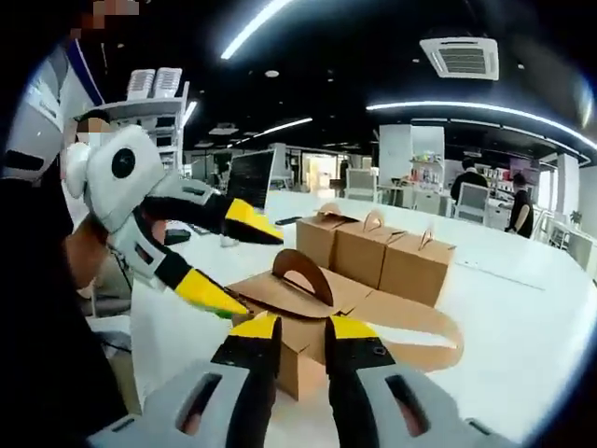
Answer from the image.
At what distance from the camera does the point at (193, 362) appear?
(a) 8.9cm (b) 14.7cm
b

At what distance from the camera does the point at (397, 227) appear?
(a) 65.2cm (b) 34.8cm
a

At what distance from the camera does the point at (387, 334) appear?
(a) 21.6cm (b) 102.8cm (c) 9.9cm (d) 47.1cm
c

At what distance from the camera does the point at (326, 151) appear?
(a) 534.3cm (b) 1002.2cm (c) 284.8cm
a

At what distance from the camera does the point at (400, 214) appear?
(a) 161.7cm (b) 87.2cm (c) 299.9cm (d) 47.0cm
b

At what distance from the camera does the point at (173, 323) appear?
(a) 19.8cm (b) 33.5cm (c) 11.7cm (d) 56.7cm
a

